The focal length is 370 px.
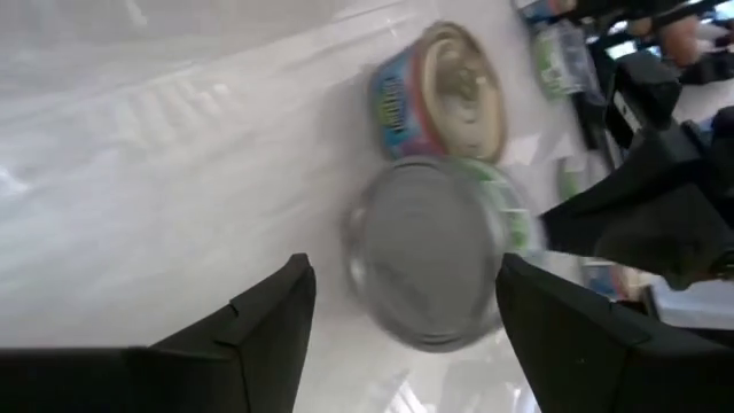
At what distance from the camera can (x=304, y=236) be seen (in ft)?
0.558

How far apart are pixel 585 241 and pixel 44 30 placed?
0.811 ft

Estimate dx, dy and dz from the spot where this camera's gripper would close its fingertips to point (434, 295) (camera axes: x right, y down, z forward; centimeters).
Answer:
(1.5, 1.5, 3.7)

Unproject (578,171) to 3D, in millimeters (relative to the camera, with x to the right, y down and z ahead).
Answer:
(233, -43, 413)

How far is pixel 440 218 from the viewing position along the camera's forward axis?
147mm

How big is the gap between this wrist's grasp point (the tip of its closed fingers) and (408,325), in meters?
0.051

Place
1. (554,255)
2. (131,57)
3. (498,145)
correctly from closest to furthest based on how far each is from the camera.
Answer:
(131,57) < (498,145) < (554,255)

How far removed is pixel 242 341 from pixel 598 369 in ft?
0.200

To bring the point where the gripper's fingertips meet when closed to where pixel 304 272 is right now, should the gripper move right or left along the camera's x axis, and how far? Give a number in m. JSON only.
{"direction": "left", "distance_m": 0.027}

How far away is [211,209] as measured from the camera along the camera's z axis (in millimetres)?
142

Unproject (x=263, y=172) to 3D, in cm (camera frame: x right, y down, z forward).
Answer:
(-4.6, -1.6, 16.0)

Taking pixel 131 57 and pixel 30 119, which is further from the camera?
pixel 131 57

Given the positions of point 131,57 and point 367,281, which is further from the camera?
point 367,281

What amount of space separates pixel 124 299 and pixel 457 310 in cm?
11.5

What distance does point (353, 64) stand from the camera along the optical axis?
0.687ft

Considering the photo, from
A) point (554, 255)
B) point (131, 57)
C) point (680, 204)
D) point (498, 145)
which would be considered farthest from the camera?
point (554, 255)

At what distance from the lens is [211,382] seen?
0.052 m

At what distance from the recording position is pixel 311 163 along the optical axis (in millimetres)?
179

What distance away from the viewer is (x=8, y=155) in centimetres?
10.4

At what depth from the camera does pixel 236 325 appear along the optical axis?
66 mm

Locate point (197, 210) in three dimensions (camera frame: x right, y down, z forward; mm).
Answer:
(-64, 0, 138)

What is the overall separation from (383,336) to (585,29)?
1.557 feet

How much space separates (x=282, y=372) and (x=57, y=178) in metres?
0.093

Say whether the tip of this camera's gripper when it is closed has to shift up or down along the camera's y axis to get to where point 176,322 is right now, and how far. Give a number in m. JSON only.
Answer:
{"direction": "down", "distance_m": 0.020}

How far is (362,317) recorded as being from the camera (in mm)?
188

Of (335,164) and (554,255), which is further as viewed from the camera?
(554,255)

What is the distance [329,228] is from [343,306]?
3.8 centimetres
